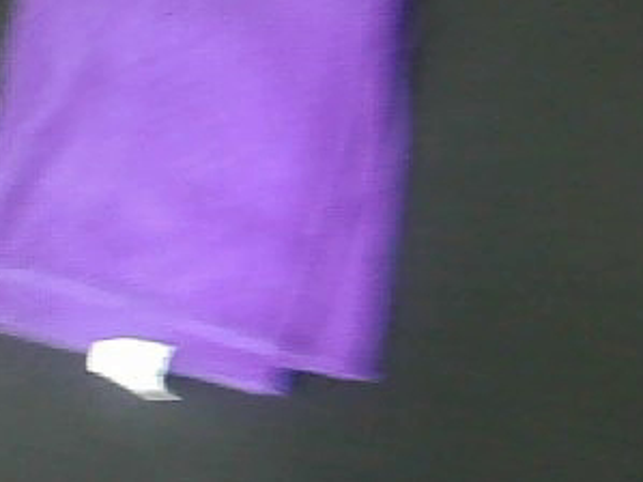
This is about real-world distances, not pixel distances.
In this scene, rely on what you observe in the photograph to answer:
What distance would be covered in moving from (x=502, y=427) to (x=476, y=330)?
37 millimetres

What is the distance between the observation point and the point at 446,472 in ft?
1.27

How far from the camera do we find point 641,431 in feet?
1.21

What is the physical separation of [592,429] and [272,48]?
0.641ft

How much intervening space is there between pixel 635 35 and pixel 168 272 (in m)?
0.20

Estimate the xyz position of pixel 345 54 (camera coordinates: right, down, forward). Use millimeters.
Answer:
(9, -73, 429)

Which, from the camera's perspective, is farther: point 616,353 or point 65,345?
point 65,345

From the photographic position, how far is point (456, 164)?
0.41m

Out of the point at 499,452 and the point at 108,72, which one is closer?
the point at 499,452

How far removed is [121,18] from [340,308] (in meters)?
0.16

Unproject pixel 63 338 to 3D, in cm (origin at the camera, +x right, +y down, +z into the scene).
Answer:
(-10.8, 4.1, 44.9)

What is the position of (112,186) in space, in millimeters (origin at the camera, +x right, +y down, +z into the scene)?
(-87, -23, 452)

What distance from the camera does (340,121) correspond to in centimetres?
42.5

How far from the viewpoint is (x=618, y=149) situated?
39.2 centimetres

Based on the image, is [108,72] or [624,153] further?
[108,72]

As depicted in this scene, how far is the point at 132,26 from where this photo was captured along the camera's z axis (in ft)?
1.52

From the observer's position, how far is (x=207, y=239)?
0.43 metres

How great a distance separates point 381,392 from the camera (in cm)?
40.2

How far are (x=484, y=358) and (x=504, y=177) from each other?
68 millimetres

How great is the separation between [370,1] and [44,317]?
0.19 metres

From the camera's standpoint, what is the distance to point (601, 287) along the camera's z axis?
38.4 centimetres
